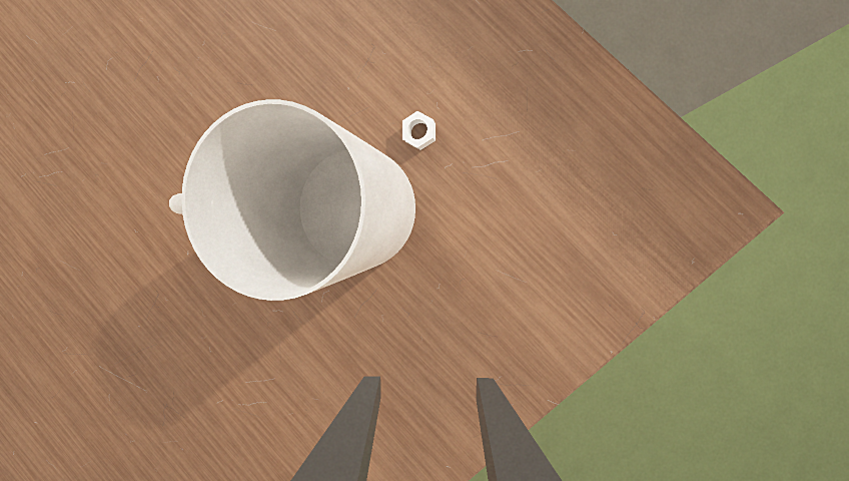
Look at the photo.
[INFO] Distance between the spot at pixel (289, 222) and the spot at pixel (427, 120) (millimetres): 108 mm
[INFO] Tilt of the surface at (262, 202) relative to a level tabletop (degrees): 90 deg
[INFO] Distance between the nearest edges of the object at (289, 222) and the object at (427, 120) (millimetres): 14 mm
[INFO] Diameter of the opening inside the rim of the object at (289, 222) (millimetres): 79 mm
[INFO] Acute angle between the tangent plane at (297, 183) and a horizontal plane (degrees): 89 deg
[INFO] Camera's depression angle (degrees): 80 deg
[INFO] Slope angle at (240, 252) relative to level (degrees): 90 deg
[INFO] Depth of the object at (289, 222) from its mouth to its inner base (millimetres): 102 mm
